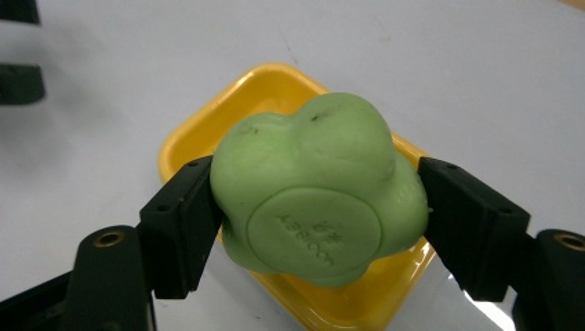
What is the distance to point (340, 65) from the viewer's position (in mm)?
214

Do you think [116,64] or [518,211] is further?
[116,64]

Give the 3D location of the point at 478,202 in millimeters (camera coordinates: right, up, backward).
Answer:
(44, -9, -70)

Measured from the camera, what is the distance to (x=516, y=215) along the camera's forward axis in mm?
65

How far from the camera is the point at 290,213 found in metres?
0.08

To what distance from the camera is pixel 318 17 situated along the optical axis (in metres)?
0.24

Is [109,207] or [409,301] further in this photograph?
[109,207]

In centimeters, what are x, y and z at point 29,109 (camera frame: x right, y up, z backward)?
(-18.2, 3.9, -20.7)

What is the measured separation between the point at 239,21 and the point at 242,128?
0.632ft

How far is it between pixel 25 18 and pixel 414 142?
0.27 meters

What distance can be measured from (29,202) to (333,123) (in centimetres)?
19.9

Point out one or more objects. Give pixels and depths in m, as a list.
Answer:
- dish (207, 130): 0.161 m

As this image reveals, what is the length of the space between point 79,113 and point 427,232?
0.23 m

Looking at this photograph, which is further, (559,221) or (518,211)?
(559,221)

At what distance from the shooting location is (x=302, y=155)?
0.07 meters

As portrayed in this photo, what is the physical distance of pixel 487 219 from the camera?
0.220 feet

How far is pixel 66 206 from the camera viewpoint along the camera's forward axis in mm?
174

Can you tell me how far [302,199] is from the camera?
73mm
